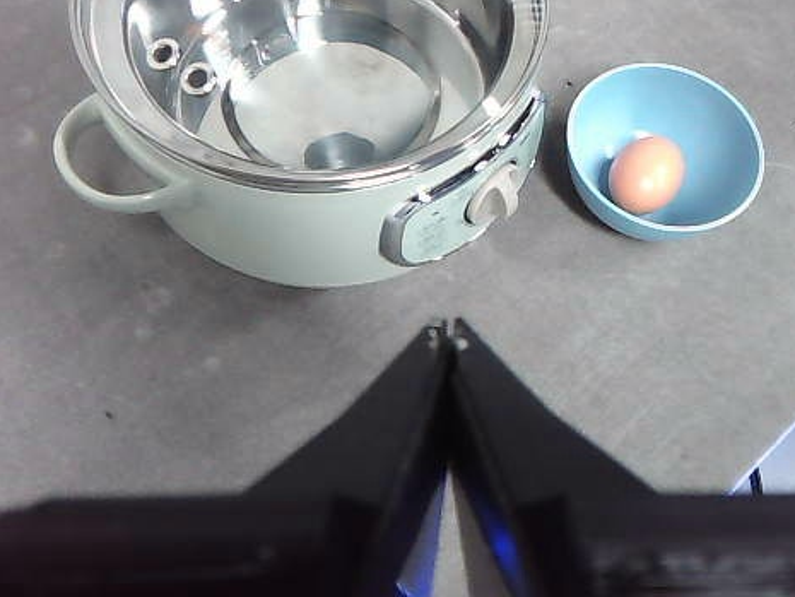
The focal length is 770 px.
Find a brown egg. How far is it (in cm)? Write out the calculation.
Position in the image: (647, 173)
Opposite edges: (627, 211), (665, 136)
Size in pixels = sqrt((665 - 627)^2 + (211 - 136)^2) = 84 px
Actual size ≈ 5.4 cm
Distance = focal length * actual size / size in pixels = 770 * 5.4 / 84 = 49.5 cm
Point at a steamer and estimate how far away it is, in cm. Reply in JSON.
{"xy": [317, 69], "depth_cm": 50.9}
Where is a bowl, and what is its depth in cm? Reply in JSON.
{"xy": [727, 129], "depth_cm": 48.6}
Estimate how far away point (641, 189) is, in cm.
47.3
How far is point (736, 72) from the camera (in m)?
0.573
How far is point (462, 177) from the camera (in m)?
0.390
